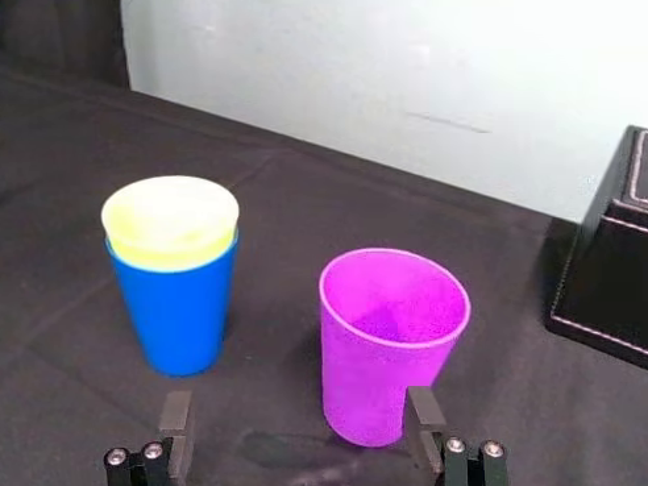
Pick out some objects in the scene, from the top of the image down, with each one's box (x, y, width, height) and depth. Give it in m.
1. yellow plastic cup: [101, 175, 139, 96], 0.273 m
2. blue plastic cup: [107, 234, 131, 143], 0.250 m
3. purple plastic cup: [319, 248, 153, 198], 0.265 m

